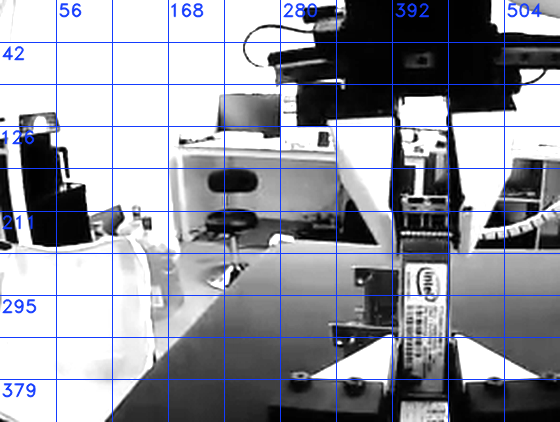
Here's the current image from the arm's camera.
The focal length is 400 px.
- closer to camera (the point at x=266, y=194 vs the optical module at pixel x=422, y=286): The optical module at pixel x=422, y=286.
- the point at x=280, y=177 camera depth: 3.26 meters.
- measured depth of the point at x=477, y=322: 0.43 meters.
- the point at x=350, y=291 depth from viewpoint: 0.55 meters.
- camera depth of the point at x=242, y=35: 3.21 meters.
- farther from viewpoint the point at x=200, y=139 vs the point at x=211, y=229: The point at x=200, y=139.
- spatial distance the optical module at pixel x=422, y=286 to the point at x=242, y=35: 3.47 meters.
